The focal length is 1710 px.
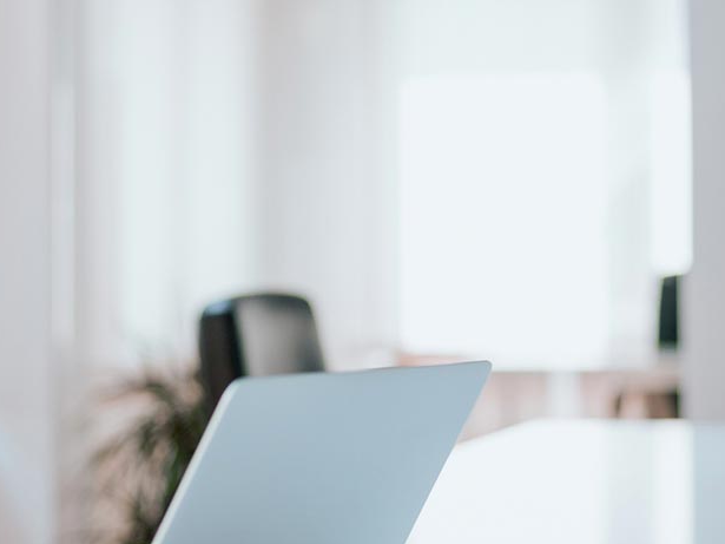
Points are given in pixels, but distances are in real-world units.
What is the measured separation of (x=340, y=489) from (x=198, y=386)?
4.01 metres

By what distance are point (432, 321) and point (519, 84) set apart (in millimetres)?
932

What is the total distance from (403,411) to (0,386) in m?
3.85

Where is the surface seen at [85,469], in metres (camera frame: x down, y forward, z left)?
(0.56, 4.84, 0.79)

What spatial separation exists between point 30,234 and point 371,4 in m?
2.28

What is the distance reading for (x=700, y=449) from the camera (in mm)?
2648

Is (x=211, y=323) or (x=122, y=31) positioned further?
(x=122, y=31)

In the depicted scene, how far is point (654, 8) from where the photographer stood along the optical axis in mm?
6349

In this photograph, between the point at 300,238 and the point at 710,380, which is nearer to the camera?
the point at 710,380

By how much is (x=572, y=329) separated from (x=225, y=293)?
1.27m

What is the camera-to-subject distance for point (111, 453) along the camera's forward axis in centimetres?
478

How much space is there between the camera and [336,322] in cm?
652

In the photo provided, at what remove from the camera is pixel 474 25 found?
643cm

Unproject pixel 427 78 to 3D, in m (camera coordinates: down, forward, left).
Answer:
(-0.72, 6.45, -0.24)

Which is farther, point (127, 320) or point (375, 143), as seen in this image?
point (375, 143)

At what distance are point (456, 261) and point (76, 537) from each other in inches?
85.3

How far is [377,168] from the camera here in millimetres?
6489

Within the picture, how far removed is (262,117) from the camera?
661 centimetres

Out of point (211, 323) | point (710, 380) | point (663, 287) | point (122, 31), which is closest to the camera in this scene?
point (211, 323)

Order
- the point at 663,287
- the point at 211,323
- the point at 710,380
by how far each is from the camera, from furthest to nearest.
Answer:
the point at 663,287
the point at 710,380
the point at 211,323

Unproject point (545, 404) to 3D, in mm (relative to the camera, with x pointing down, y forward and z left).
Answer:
(483, 6392, -662)

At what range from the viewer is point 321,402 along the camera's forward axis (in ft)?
2.85

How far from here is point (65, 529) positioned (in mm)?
4760
